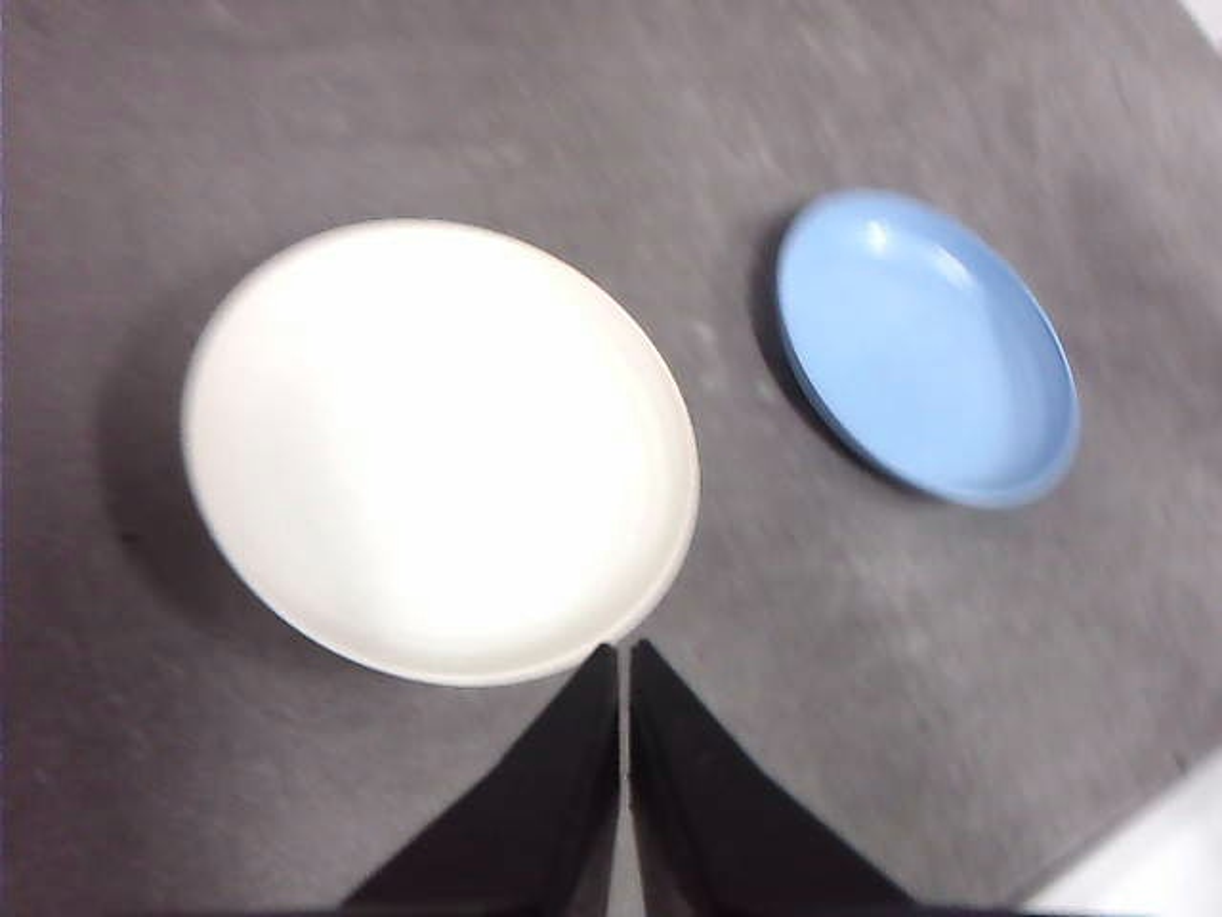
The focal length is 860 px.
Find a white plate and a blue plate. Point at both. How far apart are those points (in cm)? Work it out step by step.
White plate: at (438, 449), depth ≈ 36.2 cm
Blue plate: at (927, 346), depth ≈ 51.3 cm
Difference in the image plane ≈ 26.4 cm
Depth difference = 51.3 - 36.2 = 15.1 cm
Straight-line distance = √(difference in the image plane² + depth difference²) = √(26.4² + 15.1²) = 30.4 cm
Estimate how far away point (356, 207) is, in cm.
40.0
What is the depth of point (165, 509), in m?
0.312
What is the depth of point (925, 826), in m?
0.378
